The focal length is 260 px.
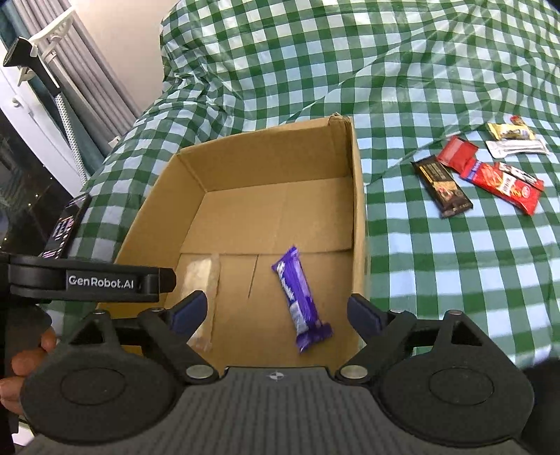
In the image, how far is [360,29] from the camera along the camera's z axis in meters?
0.40

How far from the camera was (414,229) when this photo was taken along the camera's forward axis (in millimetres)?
318

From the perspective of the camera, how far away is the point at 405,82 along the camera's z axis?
0.41 meters

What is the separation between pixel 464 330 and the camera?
72mm

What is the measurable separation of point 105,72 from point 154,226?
2.860 feet

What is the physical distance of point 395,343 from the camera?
0.07m

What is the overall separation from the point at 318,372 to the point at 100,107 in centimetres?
105.9

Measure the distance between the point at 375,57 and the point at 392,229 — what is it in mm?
375

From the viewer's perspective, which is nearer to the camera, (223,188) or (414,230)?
(414,230)

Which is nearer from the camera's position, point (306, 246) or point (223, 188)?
point (306, 246)

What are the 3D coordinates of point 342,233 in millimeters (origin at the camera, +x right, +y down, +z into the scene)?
(79, -2, 321)

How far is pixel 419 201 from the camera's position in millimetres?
341

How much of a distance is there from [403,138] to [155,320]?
48.2 centimetres

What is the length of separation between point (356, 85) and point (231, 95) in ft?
0.99

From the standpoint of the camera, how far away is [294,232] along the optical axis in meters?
0.35

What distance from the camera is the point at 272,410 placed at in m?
0.04

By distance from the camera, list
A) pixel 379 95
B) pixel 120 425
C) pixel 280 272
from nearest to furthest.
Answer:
1. pixel 120 425
2. pixel 280 272
3. pixel 379 95

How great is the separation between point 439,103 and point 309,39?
11.81 inches

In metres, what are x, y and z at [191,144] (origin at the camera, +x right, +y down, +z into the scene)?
(-0.179, -0.185, 0.492)

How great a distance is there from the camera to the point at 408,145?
1.338 feet

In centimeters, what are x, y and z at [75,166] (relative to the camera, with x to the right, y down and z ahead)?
(-85.3, -28.7, 82.0)

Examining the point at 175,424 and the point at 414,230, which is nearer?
the point at 175,424

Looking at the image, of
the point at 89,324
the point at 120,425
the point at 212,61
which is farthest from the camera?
the point at 212,61
